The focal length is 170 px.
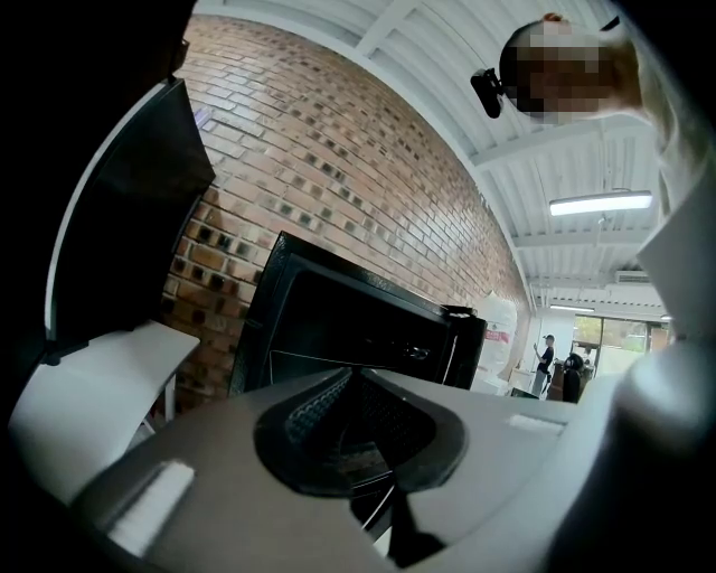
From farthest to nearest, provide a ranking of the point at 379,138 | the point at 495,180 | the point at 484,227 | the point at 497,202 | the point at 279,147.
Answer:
the point at 497,202, the point at 495,180, the point at 484,227, the point at 379,138, the point at 279,147

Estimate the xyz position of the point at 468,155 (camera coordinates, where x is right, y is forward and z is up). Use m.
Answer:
(1.232, 1.403, 1.444)

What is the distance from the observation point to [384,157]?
0.721 m

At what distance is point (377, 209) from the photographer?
2.317 ft

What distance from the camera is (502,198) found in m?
1.698

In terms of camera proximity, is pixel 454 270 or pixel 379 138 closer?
pixel 379 138

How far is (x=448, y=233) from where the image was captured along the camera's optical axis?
3.268 ft

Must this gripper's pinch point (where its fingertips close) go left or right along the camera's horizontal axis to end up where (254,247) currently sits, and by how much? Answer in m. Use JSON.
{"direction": "left", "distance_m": 0.328}

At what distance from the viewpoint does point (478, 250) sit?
4.123ft

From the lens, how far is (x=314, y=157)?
0.553 metres

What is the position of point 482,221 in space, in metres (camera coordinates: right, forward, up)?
(1.190, 1.335, 0.604)

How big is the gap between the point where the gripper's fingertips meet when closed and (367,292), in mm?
124

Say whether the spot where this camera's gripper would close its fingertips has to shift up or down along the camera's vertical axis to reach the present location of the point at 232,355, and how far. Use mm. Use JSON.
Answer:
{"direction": "down", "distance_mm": 169}

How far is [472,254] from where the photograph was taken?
3.933 feet

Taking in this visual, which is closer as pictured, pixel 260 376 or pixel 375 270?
pixel 260 376

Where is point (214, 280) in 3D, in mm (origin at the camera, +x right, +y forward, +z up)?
(-425, 414, 12)

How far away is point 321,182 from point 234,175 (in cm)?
30.8

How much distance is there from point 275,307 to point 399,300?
0.174 metres

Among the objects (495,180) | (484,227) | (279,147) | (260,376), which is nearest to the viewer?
(260,376)

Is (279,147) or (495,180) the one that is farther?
(495,180)

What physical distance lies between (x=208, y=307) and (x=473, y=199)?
1.889 m

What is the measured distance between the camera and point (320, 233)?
0.581m

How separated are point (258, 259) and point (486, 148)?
2266 millimetres

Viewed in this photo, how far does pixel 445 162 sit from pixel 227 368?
1699 millimetres

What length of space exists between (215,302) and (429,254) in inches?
38.53

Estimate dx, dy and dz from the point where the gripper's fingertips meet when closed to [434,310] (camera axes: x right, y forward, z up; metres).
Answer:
(0.134, 0.183, 0.005)

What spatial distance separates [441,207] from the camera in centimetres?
96.1
